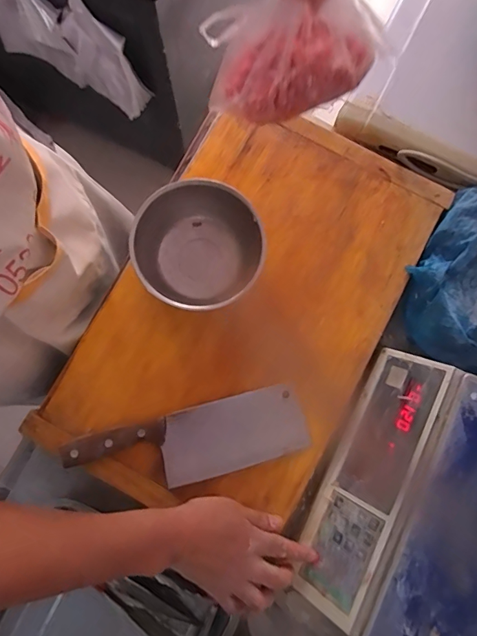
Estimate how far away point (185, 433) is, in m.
0.522
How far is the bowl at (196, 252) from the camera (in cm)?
56.2
